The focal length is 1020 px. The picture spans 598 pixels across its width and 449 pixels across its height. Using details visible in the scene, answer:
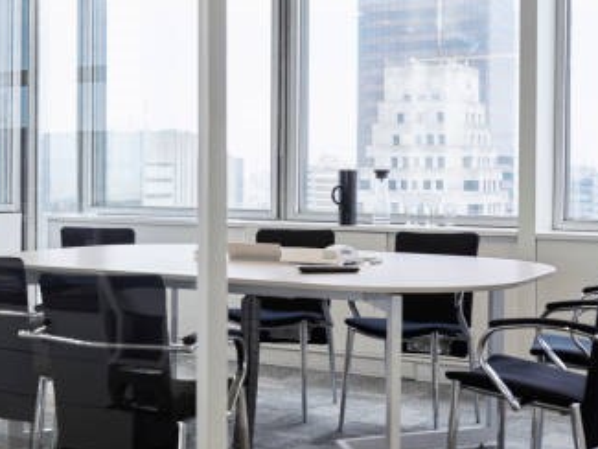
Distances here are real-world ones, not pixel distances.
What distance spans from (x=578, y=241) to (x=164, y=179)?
364cm

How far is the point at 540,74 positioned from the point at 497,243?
1005mm

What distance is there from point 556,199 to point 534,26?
1.05 metres

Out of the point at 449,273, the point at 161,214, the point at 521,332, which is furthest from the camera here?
the point at 521,332

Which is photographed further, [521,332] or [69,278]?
[521,332]

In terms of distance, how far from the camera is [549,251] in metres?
5.86

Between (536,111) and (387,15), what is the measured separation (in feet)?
4.23

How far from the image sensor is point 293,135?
6.90 meters

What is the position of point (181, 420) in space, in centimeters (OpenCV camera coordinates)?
(-31, 51, 267)

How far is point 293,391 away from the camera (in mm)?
5288

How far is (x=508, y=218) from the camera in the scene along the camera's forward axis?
251 inches

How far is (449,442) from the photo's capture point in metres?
3.73

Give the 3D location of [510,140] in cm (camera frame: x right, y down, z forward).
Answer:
(128, -51, 632)

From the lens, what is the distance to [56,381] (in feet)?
9.02

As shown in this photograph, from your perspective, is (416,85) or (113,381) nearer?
(113,381)

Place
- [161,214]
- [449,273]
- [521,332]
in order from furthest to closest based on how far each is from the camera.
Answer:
[521,332] > [449,273] > [161,214]

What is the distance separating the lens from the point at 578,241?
18.9 ft

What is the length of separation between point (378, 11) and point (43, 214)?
171 inches

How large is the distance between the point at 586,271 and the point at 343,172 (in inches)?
60.4

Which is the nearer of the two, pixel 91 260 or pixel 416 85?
pixel 91 260

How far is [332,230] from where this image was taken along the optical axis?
229 inches

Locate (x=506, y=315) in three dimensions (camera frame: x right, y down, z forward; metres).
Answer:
(1.18, 0.52, 5.96)

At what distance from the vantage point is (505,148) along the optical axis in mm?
6345
